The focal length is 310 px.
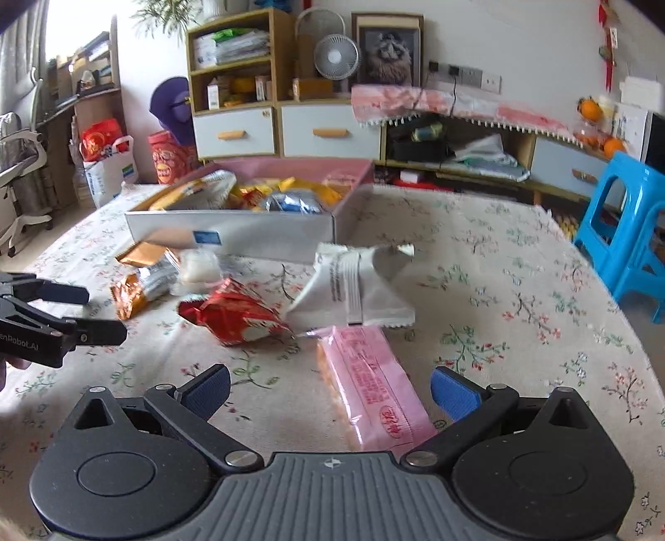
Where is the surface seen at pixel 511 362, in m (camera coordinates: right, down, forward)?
(0.116, 0.045, 0.176)

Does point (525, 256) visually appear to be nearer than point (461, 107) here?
Yes

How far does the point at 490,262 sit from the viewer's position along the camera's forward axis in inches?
10.67

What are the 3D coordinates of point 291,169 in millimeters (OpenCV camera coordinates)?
(-60, -175, 408)

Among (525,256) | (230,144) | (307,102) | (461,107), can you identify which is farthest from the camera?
(230,144)

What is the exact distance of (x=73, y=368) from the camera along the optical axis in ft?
0.555

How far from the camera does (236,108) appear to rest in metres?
0.989

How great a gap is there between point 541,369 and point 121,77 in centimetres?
218.9

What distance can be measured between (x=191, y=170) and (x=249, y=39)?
711 mm

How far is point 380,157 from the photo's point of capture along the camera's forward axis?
1.013m

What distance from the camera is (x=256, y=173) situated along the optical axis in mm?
424

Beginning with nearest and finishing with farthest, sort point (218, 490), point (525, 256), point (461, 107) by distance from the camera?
point (218, 490)
point (525, 256)
point (461, 107)

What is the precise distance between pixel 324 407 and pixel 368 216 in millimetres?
244

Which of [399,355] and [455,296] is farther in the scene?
[455,296]

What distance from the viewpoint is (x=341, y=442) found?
5.51 inches

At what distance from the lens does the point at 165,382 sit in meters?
0.164

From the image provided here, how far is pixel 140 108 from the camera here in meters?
1.282

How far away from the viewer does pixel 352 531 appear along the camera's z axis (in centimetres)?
3.7

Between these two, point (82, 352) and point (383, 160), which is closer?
point (82, 352)

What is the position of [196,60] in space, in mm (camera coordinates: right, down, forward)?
(-558, -945, 894)

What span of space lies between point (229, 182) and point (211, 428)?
26.1 cm

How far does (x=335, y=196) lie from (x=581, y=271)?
29.2 cm

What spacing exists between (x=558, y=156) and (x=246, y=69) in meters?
1.300
